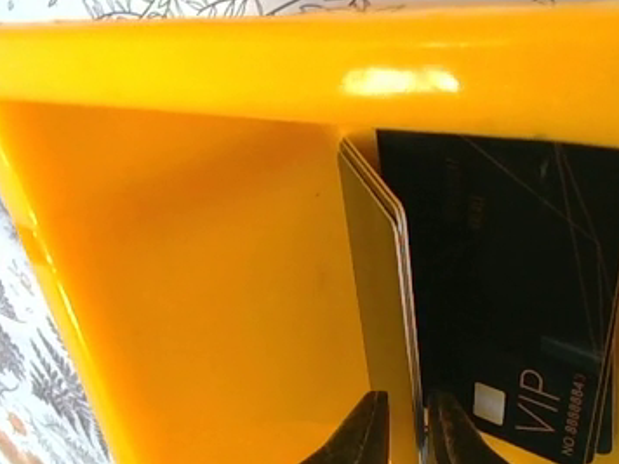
### How far away does the black card at (519, 221) sit from the point where this was shot? Roughly is fine. Reply in plain English.
Roughly 14 centimeters from the viewpoint.

### How far away does the yellow bin at (162, 152) sit from the point where this was shot? Roughly is fine. Reply in plain English.
Roughly 13 centimeters from the viewpoint.

### How far laterally do the gripper fingers have to travel to be aligned with the yellow bin at (162, 152)? Roughly is fine. Reply in plain English.
Maybe 5 centimeters to the left.

### Which direction, left or right, aligns the end effector with the black card at (519, 221)? Reply in plain English.
That's right.

